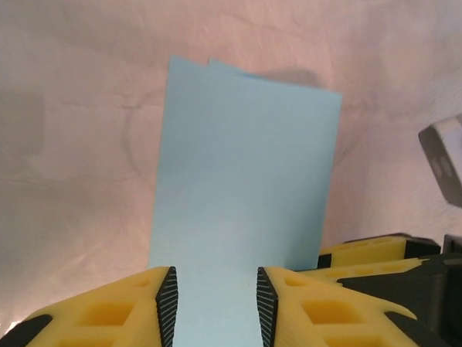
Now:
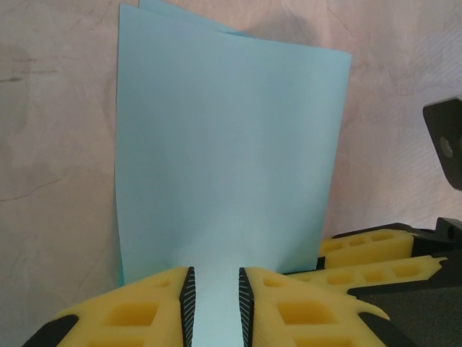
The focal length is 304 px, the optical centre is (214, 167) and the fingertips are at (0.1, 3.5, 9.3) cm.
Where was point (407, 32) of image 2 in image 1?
[401, 81]
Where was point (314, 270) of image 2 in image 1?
[321, 267]
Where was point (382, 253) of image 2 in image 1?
[381, 252]
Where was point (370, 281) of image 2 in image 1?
[361, 274]
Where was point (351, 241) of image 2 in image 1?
[356, 244]
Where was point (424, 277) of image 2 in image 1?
[405, 270]
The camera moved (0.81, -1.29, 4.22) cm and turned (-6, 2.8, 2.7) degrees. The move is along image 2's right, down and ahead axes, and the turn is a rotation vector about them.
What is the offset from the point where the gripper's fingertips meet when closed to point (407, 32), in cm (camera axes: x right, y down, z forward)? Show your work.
Same point in image 1: (401, 81)
Lens distortion: small
With the camera's turn undone = (401, 81) rotated by (6, -2.8, -2.7) degrees = (383, 40)
Disparity in x = 383 - 407 = -24 px
Pixels from centre = 383 - 214 = 169 px
Depth = (focal length · move right - pixels from centre · move ahead) / disparity = (304 · 0.81 - 169 · 4.22) / (-24) = (246.24 - 713.18) / (-24) = -466.94 / (-24) = 19.5 cm
Right of the camera ≈ 12.6 cm
Down from the camera ≈ -8.7 cm
From the fingertips = (right, down, depth) - fingertips = (12.6, -8.7, 19.5) - (0.1, 3.5, 9.3) = (12.5, -12.2, 10.2) cm
If I closed now, would that point be between the fingertips? no
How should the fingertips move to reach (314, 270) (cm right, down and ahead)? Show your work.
Same point in image 1: (321, 267)
Lens distortion: small
With the camera's turn undone = (321, 267) rotated by (6, -2.8, -2.7) degrees = (306, 227)
Disparity in y = 227 - 270 = -43 px
Pixels from centre = 227 - 167 = 60 px
Depth = (focal length · move down - pixels from centre · move ahead) / disparity = (304 · (-1.29) - 60 · 4.22) / (-43) = (-392.16 - 253.2) / (-43) = -645.36 / (-43) = 15.0 cm
Right of the camera = (x - centre x) · depth / focal length = (314 - 214) · 15.0 / 304 = 4.9 cm
Down from the camera = (y - centre y) · depth / focal length = (270 - 167) · 15.0 / 304 = 5.1 cm
From the fingertips = (right, down, depth) - fingertips = (4.9, 5.1, 15.0) - (0.1, 3.5, 9.3) = (4.8, 1.6, 5.7) cm
If I closed now, would that point be between the fingertips? no
